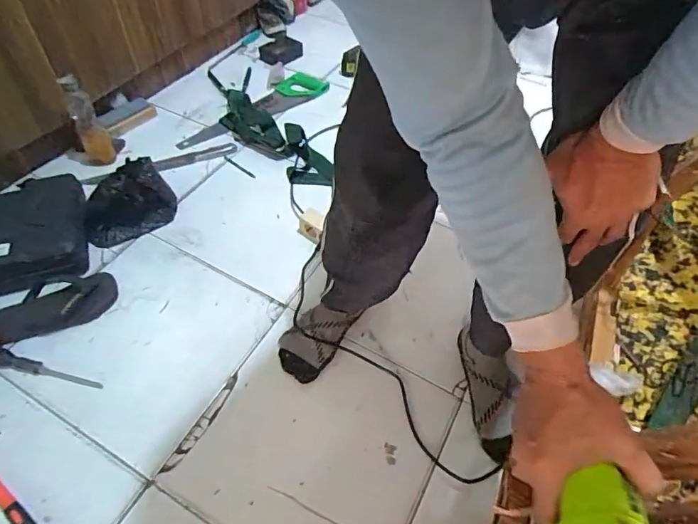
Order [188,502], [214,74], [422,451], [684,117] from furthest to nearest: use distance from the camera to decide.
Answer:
1. [214,74]
2. [422,451]
3. [188,502]
4. [684,117]

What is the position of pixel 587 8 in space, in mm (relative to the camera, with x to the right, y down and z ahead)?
(236, -250, 450)

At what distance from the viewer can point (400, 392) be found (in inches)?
33.61

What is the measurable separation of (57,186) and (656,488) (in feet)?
3.932

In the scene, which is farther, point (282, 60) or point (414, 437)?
point (282, 60)

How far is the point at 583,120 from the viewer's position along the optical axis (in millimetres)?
492

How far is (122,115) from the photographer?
1247 millimetres

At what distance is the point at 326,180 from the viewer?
46.42 inches

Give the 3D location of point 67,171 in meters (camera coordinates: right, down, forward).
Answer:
(-0.683, -0.220, 1.103)

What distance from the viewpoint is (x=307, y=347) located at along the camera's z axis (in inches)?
34.15

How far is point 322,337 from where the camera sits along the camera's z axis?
2.859ft

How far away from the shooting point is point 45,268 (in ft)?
3.028

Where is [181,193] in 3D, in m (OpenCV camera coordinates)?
(-0.408, -0.167, 1.107)

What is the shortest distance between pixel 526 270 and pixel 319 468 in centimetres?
54.5

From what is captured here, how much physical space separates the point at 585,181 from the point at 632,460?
0.273 meters

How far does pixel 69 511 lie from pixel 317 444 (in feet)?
1.293

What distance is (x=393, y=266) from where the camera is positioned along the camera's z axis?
79.3cm

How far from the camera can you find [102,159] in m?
1.203

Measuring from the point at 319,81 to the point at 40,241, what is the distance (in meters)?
0.933

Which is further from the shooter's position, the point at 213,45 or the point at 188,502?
the point at 213,45

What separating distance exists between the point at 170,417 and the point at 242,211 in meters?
0.530

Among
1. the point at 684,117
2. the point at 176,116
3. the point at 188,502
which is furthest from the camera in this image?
the point at 176,116

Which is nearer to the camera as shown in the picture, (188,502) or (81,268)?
(188,502)
